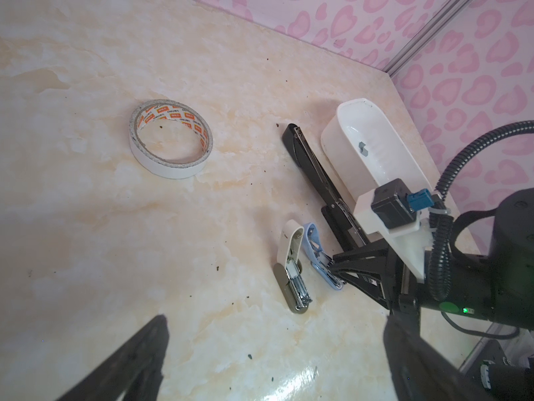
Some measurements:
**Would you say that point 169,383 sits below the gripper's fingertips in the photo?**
yes

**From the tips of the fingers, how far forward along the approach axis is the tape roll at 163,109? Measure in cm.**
23.7 cm

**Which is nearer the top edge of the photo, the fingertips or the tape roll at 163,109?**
the tape roll at 163,109

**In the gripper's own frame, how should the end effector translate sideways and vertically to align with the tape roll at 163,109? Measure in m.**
left 0.134 m, up 0.057 m

